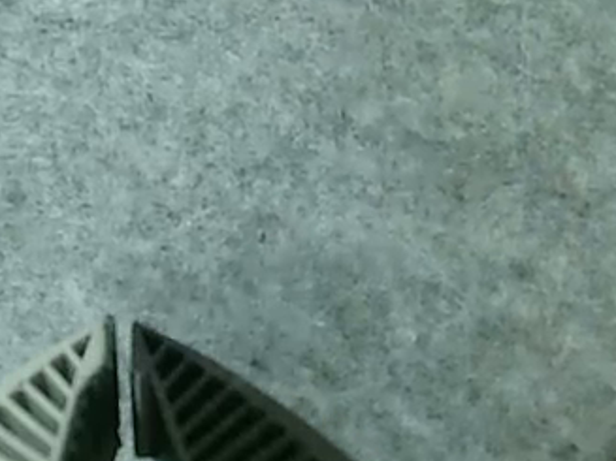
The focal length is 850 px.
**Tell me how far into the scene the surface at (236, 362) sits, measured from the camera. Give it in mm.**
182

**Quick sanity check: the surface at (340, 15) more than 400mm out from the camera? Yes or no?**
No.

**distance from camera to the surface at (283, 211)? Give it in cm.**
18.8

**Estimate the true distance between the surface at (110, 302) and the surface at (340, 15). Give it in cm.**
8.4

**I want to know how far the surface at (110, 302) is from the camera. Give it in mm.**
179

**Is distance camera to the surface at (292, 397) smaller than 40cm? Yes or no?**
Yes.

